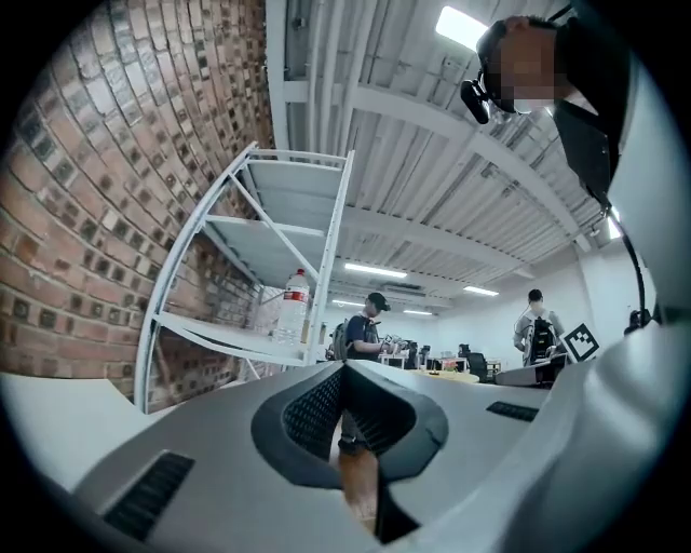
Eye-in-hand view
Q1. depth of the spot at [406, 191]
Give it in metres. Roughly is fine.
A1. 2.00 metres

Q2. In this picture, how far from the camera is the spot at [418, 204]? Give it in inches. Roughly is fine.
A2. 85 inches

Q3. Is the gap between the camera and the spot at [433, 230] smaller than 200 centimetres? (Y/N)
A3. N

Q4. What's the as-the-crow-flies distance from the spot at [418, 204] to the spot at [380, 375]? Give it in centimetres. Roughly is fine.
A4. 254 centimetres

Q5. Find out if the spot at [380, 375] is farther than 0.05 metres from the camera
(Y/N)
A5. Y

